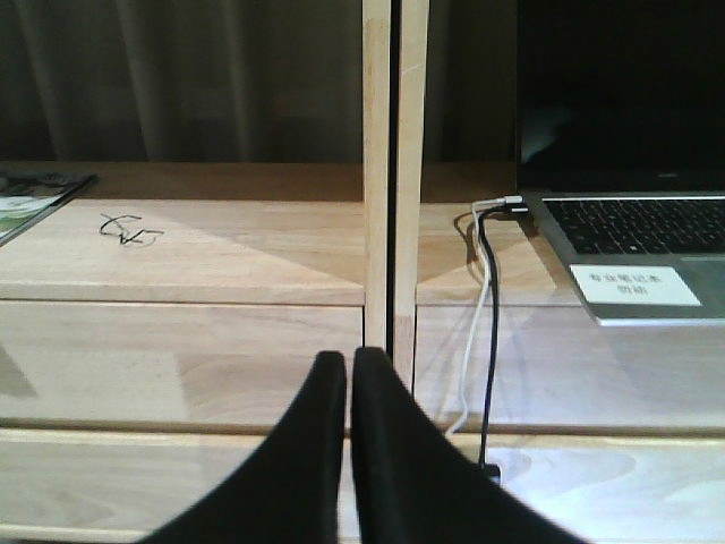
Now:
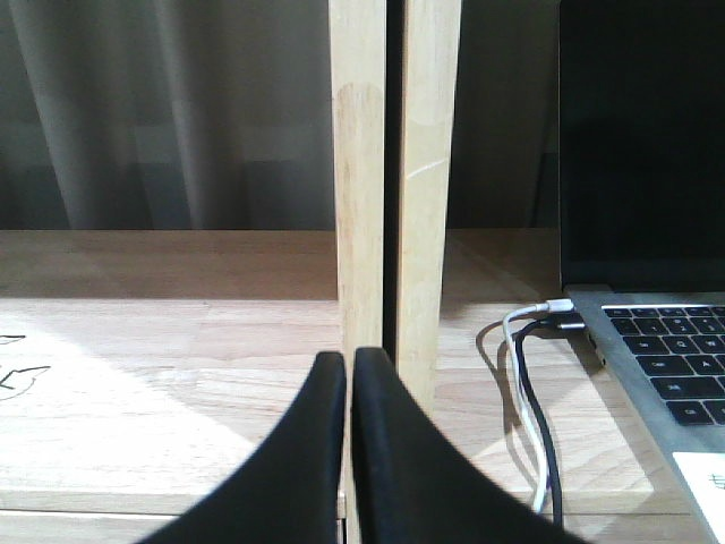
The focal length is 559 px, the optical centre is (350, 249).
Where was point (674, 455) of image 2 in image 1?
[570, 266]
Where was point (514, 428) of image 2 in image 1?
[473, 261]
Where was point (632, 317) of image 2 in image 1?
[561, 204]
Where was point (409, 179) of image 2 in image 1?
[404, 74]
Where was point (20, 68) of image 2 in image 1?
[113, 39]
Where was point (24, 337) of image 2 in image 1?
[140, 218]
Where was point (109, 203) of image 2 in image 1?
[176, 147]
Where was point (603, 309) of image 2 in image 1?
[542, 200]
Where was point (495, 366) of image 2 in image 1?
[465, 234]
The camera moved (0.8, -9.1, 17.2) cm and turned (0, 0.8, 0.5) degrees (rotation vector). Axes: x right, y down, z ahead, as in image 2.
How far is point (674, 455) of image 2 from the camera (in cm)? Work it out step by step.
Match in image 1: (570, 266)
Lens distortion: small
Corrected for the turn = (570, 266) rotated by (0, -0.8, -0.5) degrees = (561, 264)
Shift in y = 264 - 455 = -191 px
Pixels from centre = 264 - 249 = 15 px
Depth = (focal length · move down - pixels from centre · move ahead) / shift = (559 · (-9.1) - 15 · 17.2) / (-191) = (-5086.9 - 258) / (-191) = -5344.9 / (-191) = 28.0 cm
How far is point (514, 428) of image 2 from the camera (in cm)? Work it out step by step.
Match in image 1: (473, 261)
Lens distortion: small
Corrected for the turn = (473, 261) rotated by (0, -0.8, -0.5) degrees = (465, 260)
Shift in y = 260 - 428 = -168 px
Pixels from centre = 260 - 249 = 11 px
Depth = (focal length · move down - pixels from centre · move ahead) / shift = (559 · (-9.1) - 11 · 17.2) / (-168) = (-5086.9 - 189.2) / (-168) = -5276.1 / (-168) = 31.4 cm
